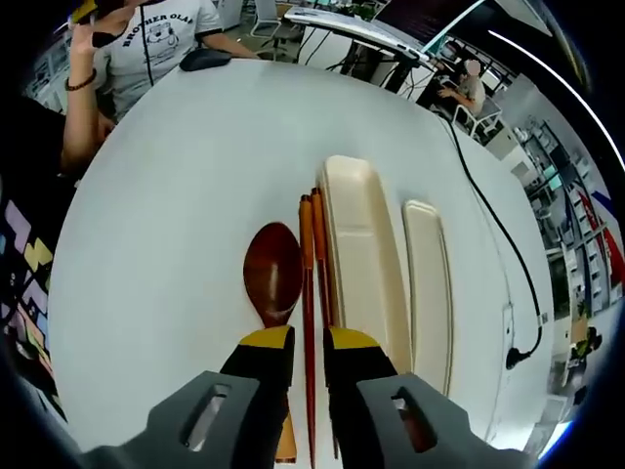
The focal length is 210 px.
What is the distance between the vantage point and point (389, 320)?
14.1cm

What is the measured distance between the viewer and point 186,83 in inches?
8.31

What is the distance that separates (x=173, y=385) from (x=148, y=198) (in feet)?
0.49

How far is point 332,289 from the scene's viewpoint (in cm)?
14.1

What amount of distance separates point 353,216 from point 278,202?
0.06 m

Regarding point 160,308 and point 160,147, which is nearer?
point 160,308

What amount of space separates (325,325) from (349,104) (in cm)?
29.5

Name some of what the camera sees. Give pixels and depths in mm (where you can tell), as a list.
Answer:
- grey printed shirt (156,34)
- white table (176,215): 138 mm
- cutlery case (361,254): 161 mm
- dark wooden spoon (272,274): 127 mm
- black cable (488,205)

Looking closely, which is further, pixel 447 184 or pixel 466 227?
pixel 447 184

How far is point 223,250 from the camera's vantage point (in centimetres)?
13.8

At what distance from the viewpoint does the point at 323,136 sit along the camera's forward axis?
213mm

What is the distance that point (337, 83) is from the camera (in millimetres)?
290

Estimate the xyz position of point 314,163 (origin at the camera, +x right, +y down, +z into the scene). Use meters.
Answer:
(0.005, -0.068, 0.192)

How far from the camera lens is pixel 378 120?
0.860 ft

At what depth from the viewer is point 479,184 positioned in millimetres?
292

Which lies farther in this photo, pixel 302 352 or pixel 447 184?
pixel 447 184

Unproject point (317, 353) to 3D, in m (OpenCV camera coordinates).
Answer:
(0.006, 0.081, 0.125)

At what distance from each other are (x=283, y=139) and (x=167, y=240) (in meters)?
0.15
